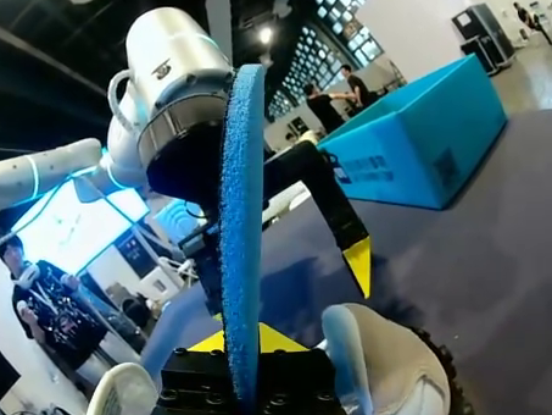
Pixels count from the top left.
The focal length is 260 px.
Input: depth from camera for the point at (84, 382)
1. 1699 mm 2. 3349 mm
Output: 1
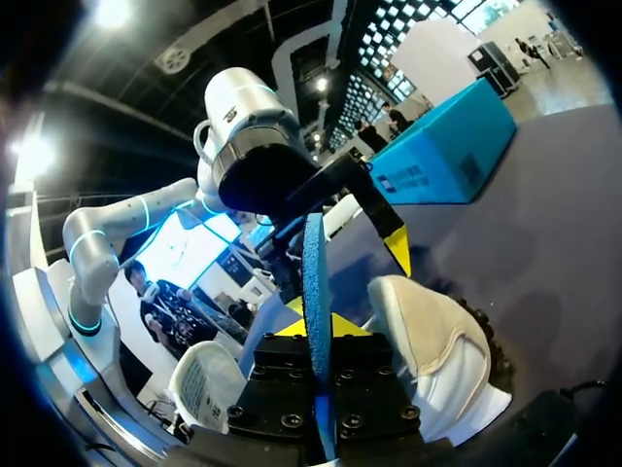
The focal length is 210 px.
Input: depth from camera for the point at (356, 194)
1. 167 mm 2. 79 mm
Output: 1
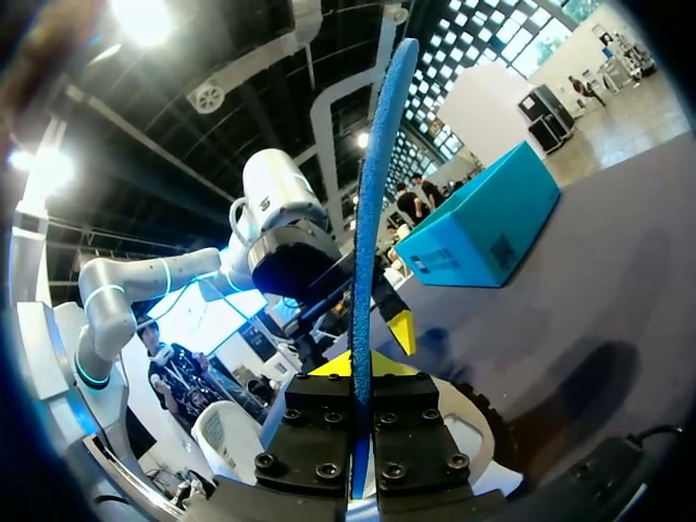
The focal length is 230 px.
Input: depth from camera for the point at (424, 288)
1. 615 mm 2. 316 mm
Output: 1
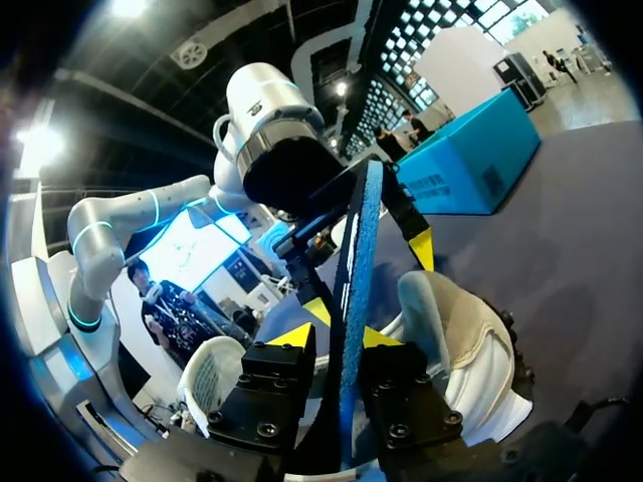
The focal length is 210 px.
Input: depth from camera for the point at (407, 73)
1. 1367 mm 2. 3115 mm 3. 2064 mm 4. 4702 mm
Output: 4
